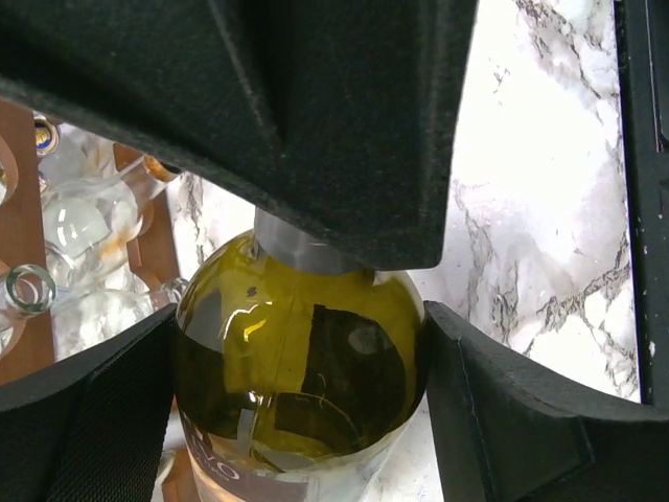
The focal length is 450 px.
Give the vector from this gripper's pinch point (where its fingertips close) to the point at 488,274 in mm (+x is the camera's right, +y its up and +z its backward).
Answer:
(100, 7, -116)

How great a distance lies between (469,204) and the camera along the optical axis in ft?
0.901

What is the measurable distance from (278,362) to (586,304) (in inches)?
7.74

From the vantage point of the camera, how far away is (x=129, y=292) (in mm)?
420

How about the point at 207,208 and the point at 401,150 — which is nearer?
the point at 401,150

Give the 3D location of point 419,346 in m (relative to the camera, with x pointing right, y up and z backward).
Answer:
(0.023, -0.026, -0.122)

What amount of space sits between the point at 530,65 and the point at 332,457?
9.87 inches

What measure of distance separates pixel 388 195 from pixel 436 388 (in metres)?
0.073

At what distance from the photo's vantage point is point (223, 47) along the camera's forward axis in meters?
0.052

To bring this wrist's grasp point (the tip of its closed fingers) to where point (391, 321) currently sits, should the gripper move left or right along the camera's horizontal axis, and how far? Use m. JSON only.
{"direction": "right", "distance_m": 0.025}

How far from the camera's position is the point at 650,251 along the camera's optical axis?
0.742 ft

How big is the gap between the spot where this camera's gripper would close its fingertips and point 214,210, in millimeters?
259

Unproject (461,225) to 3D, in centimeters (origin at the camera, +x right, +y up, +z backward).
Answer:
(7.7, 1.5, -27.6)

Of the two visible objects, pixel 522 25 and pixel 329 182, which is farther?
pixel 522 25

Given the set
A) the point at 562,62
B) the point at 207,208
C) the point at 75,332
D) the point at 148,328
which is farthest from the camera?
the point at 75,332

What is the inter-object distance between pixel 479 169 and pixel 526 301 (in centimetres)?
8.2

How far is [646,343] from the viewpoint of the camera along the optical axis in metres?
0.222

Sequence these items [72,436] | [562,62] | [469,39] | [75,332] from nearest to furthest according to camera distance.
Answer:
[469,39] < [72,436] < [562,62] < [75,332]

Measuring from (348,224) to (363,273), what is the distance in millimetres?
38

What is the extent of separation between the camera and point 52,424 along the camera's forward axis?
0.068 meters

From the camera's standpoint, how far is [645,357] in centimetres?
22.2

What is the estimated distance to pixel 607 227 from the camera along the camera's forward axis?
23.7 cm

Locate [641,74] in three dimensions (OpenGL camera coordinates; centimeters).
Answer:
(15.9, 9.2, -23.7)

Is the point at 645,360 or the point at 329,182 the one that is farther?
the point at 645,360

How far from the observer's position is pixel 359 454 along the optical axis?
0.366 ft

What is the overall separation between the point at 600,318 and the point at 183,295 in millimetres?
211

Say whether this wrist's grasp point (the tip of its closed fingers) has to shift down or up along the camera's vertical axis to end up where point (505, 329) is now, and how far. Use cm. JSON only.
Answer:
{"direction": "down", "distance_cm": 2.4}
